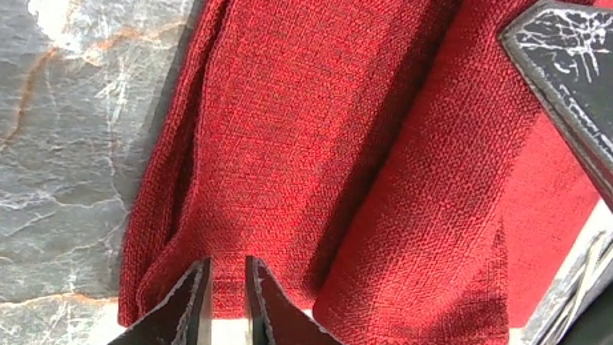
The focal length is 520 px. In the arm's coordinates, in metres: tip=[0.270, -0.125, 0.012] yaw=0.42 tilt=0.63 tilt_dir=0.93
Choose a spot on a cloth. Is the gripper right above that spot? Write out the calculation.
Cloth: at (355, 139)
Spot straight below the gripper: (222, 268)
Error right in the image ~ 0.045 m
Error up in the image ~ 0.030 m
Image right, in the arm's axes = (cos(yaw), sin(yaw)) = (cos(0.42), sin(0.42)) = (0.913, 0.408)
Image up, in the arm's axes = (-sin(yaw), cos(yaw)) = (-0.408, 0.913)
Move = error right * image right + error up * image up = 0.045 * (0.913, 0.408) + 0.030 * (-0.408, 0.913) = (0.029, 0.046) m
Goal = tip + move = (0.270, -0.125) + (0.029, 0.046) = (0.299, -0.079) m
Distance to move = sqrt(0.029**2 + 0.046**2) = 0.054 m
Lined up (within 0.02 m)? 0.054 >= 0.02, so no
